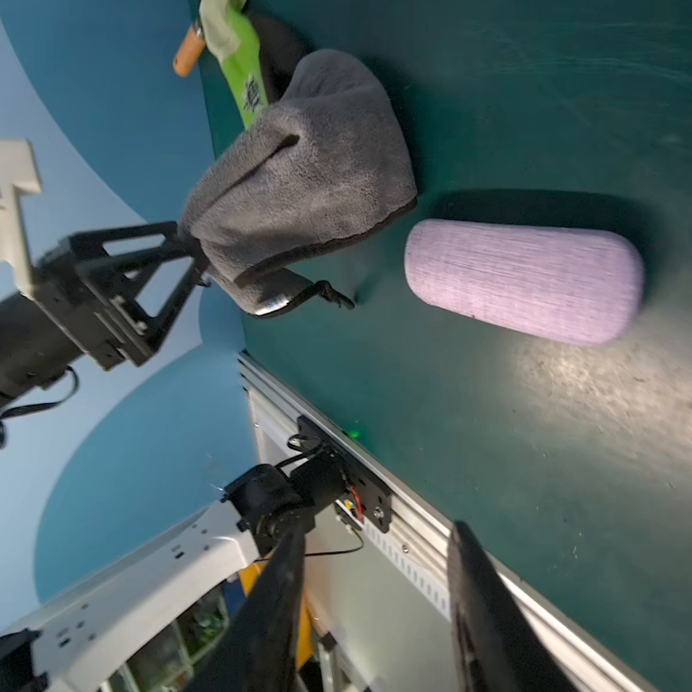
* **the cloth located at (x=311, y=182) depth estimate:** 10 in
